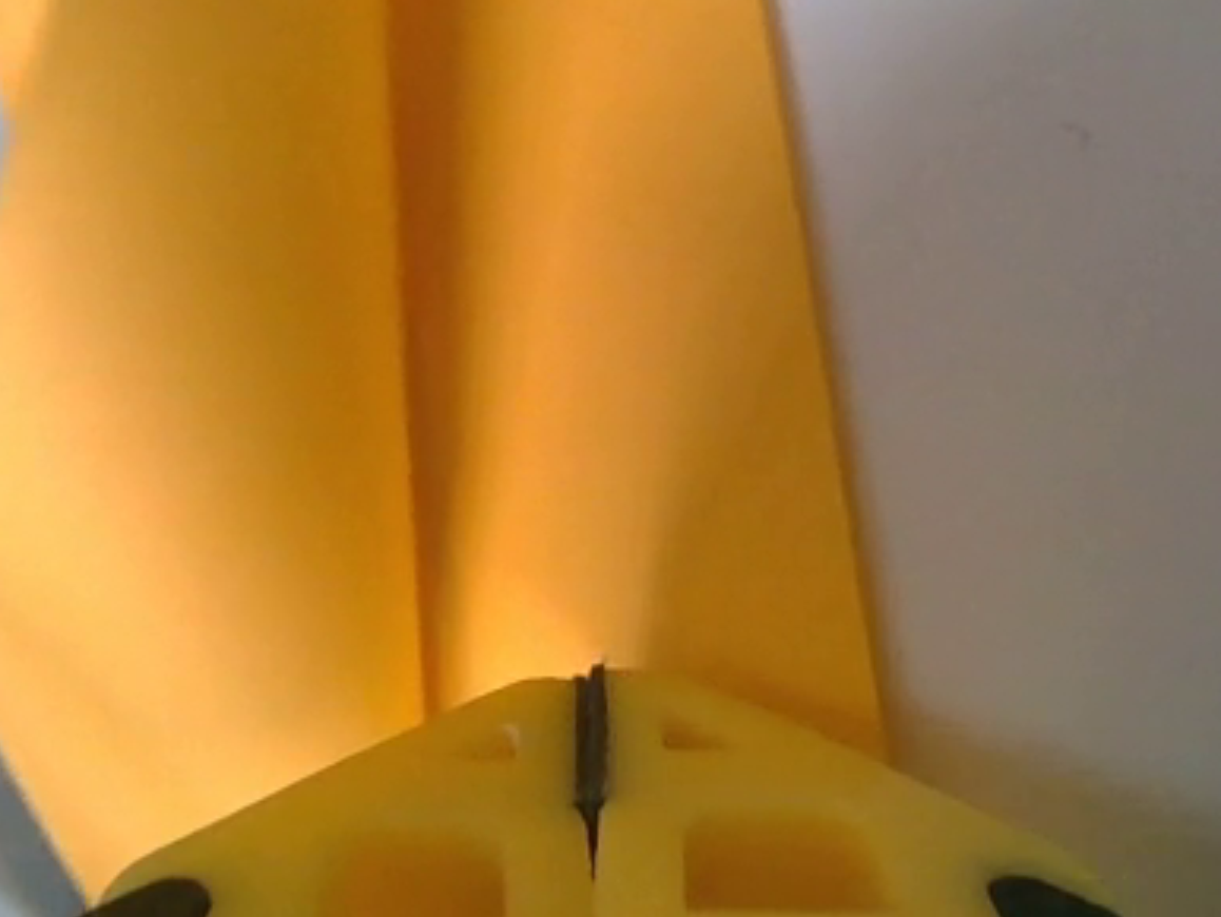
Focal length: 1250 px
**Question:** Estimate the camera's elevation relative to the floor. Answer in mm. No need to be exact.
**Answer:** It's 68mm up.

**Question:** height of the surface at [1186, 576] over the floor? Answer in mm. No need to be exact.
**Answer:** It's 0mm up.

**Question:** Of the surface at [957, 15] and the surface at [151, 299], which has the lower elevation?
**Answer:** The surface at [957, 15] is lower.

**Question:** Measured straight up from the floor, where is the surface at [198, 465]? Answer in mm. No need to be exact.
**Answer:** Its height is 23mm.

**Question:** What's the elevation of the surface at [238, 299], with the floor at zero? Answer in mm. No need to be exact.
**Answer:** Its height is 20mm.

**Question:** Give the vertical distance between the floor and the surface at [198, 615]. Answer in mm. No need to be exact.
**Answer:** It's 23mm up.

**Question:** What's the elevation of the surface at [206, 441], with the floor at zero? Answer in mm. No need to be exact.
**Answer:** Its height is 23mm.

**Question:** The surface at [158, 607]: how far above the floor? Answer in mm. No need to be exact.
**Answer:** It's 25mm up.

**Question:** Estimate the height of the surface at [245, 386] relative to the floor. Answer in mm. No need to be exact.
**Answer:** It's 20mm up.

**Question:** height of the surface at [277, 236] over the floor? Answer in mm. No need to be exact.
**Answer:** Its height is 17mm.

